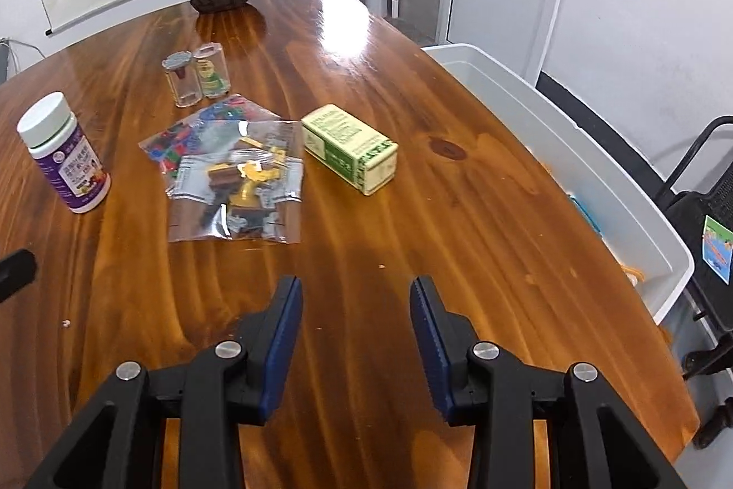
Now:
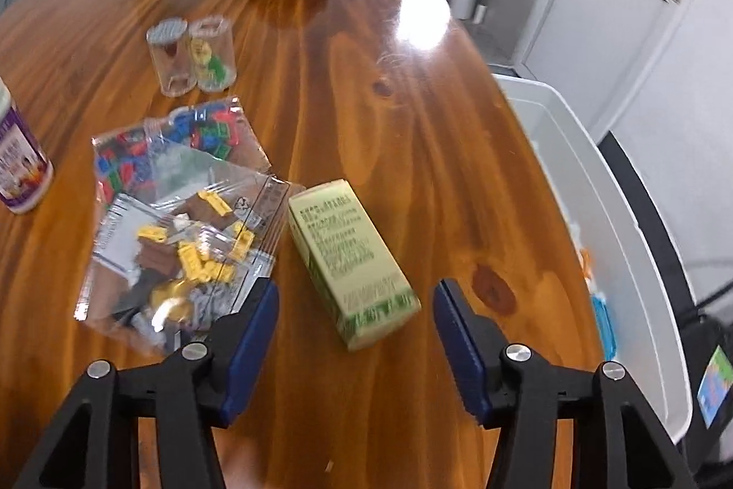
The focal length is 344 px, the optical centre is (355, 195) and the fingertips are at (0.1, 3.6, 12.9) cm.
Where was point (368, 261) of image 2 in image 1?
[359, 133]
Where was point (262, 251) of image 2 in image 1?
[293, 157]
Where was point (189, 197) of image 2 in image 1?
[235, 143]
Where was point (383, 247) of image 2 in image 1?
[366, 126]
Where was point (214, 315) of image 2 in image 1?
[275, 199]
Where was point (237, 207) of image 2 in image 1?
[267, 141]
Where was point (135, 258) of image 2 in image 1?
[208, 185]
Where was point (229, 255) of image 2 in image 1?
[274, 162]
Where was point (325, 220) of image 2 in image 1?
[326, 122]
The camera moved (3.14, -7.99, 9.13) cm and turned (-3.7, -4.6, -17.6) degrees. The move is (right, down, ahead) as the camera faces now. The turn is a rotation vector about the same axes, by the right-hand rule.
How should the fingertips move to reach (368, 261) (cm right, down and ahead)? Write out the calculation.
In image 1: (359, 133)
Lens distortion: small
Without the rotation = (359, 133) rotated by (3.7, 4.6, 17.6) degrees = (409, 118)
Parallax in y = 118 − 261 = -143 px
Pixels from centre = 118 − 195 = -77 px
Depth = (focal length × move down − pixels from centre × move ahead) ÷ parallax = (344 × (-7.99) − (-77) × 9.13) ÷ (-143) = (-2748.56 − (-703.01)) ÷ (-143) = -2045.55 ÷ (-143) = 14.3 cm
Right of the camera = (x − centre x) × depth ÷ focal length = (368 − 355) × 14.3 ÷ 344 = 0.5 cm
Down from the camera = (y − centre y) × depth ÷ focal length = (261 − 195) × 14.3 ÷ 344 = 2.7 cm
Offset = (right, down, depth) − fingertips = (0.5, 2.7, 14.3) − (0.1, 3.6, 12.9) = (0.4, -0.9, 1.4) cm
Would closing now pinch that exact spot? no
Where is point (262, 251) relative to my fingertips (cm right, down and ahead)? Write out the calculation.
In image 1: (293, 157)
Lens distortion: small
Without the rotation = (293, 157) rotated by (3.7, 4.6, 17.6) degrees = (338, 122)
Parallax in y = 122 − 251 = -129 px
Pixels from centre = 122 − 195 = -73 px
Depth = (focal length × move down − pixels from centre × move ahead) ÷ parallax = (344 × (-7.99) − (-73) × 9.13) ÷ (-129) = (-2748.56 − (-666.49)) ÷ (-129) = -2082.07 ÷ (-129) = 16.1 cm
Right of the camera ≈ -4.5 cm
Down from the camera ≈ 2.7 cm
Offset = (right, down, depth) − fingertips = (-4.5, 2.7, 16.1) − (0.1, 3.6, 12.9) = (-4.6, -0.9, 3.2) cm
Would closing now pinch that exact spot? no
